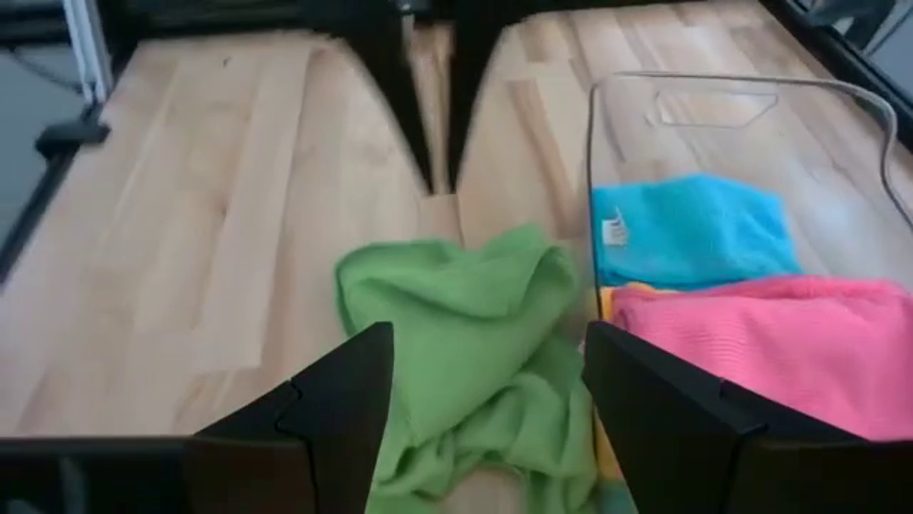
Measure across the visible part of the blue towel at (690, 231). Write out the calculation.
Physical size ~ 12.6 cm
Edges: (595, 245), (783, 219)
Apparent size = sqrt((783 - 595)**2 + (245 - 219)**2) = 190 px
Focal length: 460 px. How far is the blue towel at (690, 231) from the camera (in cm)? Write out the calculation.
Distance from the camera = focal length * physical size / apparent size = 460 * 12.6 / 190 = 30.5 cm
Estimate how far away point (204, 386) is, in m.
0.286
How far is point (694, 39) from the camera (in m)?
0.501
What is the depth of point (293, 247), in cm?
34.7
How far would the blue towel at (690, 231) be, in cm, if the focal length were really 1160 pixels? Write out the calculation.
Distance from the camera = focal length * physical size / apparent size = 1160 * 12.6 / 190 = 76.9 cm
